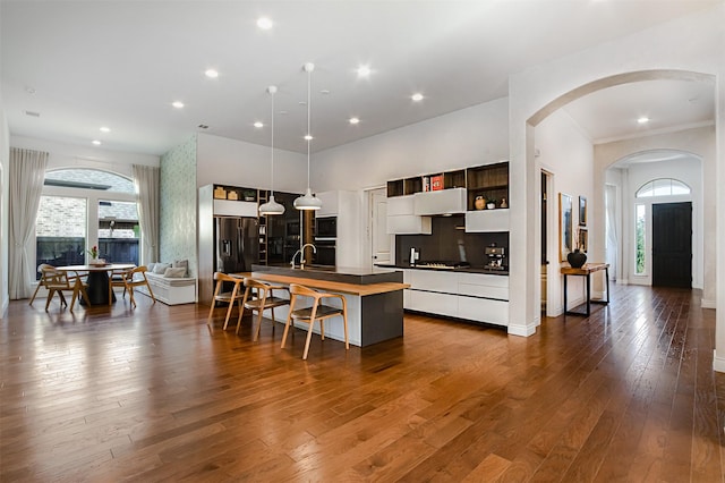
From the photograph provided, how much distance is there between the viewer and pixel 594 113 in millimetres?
6270

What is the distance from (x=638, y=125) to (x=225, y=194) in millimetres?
8044

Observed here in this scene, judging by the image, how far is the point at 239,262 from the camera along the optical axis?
7.01m

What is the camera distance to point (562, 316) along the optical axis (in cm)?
582

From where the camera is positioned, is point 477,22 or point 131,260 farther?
point 131,260

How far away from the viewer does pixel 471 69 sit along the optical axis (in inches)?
177

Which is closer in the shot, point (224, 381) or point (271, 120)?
point (224, 381)

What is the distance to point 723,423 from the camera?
94.3 inches

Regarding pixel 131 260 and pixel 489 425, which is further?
pixel 131 260

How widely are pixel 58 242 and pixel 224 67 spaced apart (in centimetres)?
682

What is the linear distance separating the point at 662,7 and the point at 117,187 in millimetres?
10397

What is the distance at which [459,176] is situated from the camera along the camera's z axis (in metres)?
5.78

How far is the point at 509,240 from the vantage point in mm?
5070

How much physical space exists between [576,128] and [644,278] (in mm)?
5784

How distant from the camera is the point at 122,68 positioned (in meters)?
4.46

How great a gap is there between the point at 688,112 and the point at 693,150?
1.17m

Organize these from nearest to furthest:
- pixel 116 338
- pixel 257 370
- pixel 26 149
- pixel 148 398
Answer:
pixel 148 398
pixel 257 370
pixel 116 338
pixel 26 149

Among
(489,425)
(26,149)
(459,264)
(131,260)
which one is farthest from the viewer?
(131,260)

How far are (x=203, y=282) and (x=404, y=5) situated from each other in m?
5.95

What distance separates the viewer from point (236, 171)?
7.79 metres

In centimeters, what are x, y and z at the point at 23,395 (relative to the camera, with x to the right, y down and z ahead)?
(-269, 122, 287)

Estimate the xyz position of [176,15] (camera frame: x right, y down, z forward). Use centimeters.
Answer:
(-174, -211, 338)

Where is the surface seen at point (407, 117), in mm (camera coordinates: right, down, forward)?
(783, -2171, 6332)
